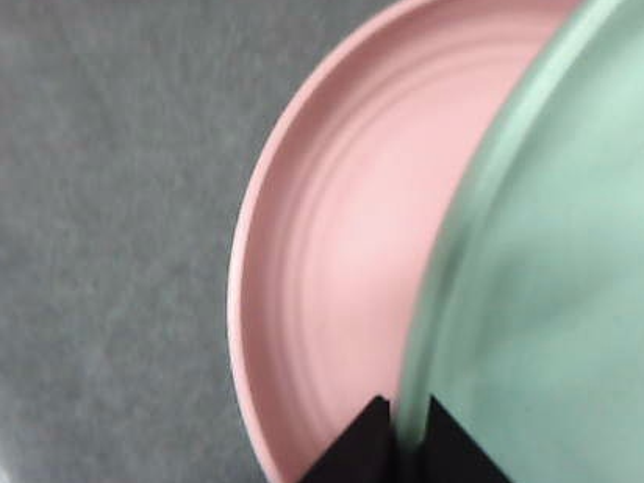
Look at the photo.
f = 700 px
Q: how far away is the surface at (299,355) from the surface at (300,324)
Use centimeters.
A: 0.9 centimeters
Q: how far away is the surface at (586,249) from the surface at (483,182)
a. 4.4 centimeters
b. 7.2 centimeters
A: a. 4.4 centimeters
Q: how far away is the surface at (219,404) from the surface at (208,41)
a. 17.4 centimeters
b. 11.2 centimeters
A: b. 11.2 centimeters
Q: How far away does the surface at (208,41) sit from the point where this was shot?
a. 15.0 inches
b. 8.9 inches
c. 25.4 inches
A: b. 8.9 inches
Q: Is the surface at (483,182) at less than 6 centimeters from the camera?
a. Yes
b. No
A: b. No
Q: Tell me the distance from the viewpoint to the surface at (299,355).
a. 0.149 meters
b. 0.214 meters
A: b. 0.214 meters
